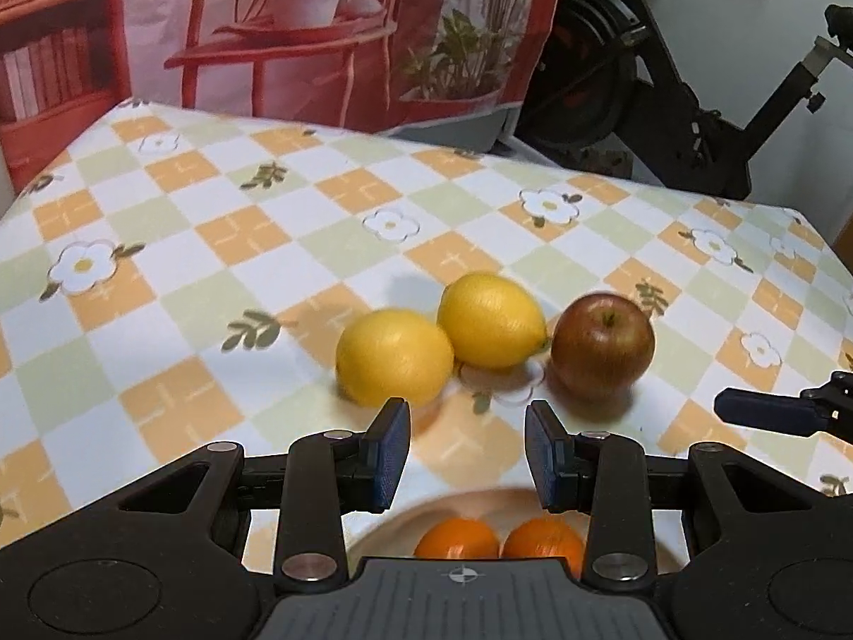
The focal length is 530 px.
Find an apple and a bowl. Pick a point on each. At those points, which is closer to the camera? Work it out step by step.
Apple: at (602, 346), depth: about 28.7 cm
Bowl: at (381, 540), depth: about 20.5 cm
Depths: 20.5 < 28.7
Closer: bowl
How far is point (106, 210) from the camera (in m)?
0.344
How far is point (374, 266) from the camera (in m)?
0.367
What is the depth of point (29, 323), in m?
0.253
